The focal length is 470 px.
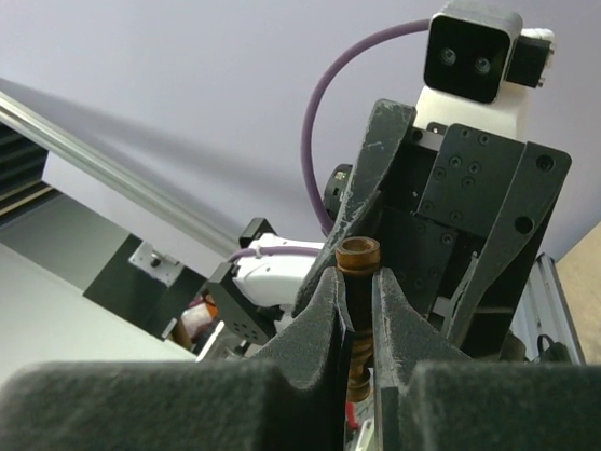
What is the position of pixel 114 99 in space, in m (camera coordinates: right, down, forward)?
(-0.290, -0.199, 0.786)

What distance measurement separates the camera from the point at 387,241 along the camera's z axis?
23.1 cm

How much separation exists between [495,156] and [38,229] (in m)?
4.029

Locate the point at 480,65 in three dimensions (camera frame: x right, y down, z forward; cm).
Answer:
(8.9, -7.9, 22.1)

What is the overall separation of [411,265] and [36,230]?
13.066 feet

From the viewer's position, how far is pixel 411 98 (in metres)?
0.629

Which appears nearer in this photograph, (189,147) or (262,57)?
(262,57)

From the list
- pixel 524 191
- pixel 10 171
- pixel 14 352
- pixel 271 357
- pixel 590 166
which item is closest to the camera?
pixel 271 357

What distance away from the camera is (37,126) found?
32.30 inches

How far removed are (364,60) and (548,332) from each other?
1.437 feet

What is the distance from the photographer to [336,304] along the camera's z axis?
0.351 feet

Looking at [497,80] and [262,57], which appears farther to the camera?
[262,57]

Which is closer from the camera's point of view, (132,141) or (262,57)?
(262,57)

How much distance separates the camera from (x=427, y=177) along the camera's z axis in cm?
23.5

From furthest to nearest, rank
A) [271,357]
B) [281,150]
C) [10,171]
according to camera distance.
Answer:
1. [10,171]
2. [281,150]
3. [271,357]

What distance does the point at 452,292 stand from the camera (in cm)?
22.0

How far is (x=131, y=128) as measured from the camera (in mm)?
803

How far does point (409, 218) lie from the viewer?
228 millimetres

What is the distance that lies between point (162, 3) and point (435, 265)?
62.2 centimetres

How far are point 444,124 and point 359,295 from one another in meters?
0.156

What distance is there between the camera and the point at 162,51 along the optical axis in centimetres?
71.9

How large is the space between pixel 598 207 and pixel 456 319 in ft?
1.935

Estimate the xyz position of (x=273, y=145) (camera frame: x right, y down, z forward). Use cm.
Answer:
(-3.9, -12.4, 73.5)
